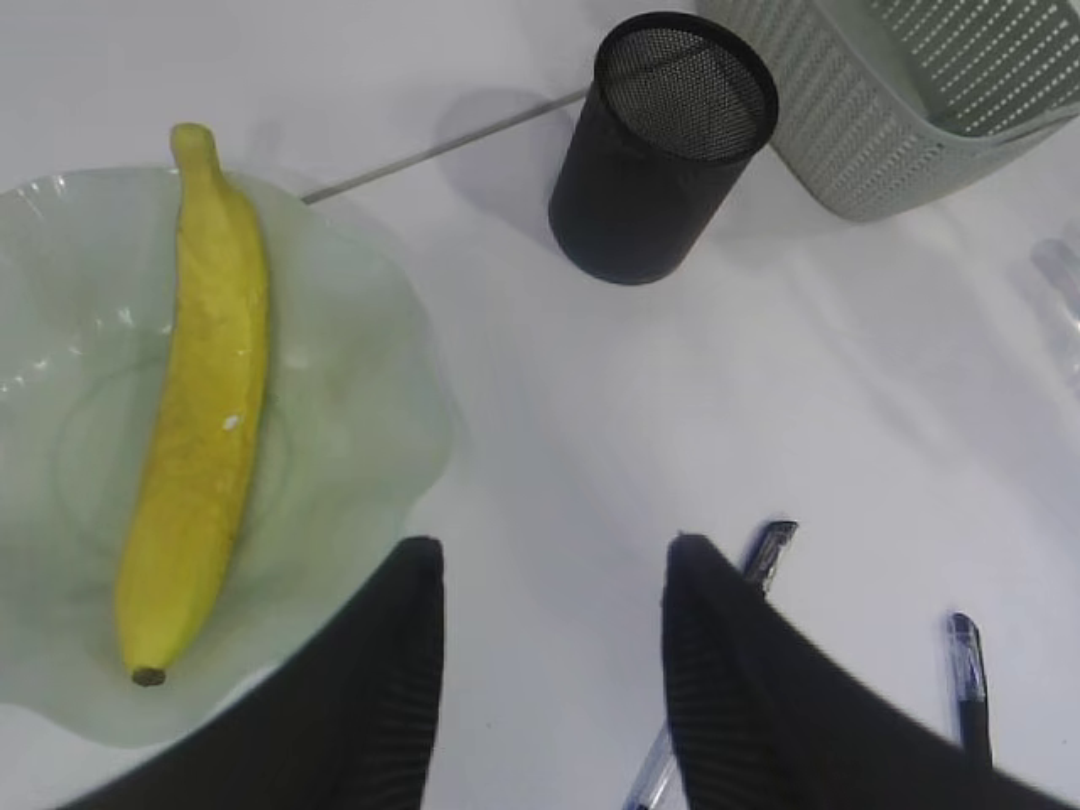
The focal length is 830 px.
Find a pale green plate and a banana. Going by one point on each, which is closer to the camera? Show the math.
Pale green plate: at (372, 355), depth ≈ 35.7 cm
Banana: at (194, 405), depth ≈ 31.7 cm
Depths: 31.7 < 35.7
Closer: banana
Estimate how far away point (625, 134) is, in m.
0.339
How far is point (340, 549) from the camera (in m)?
0.345
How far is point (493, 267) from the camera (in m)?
0.418
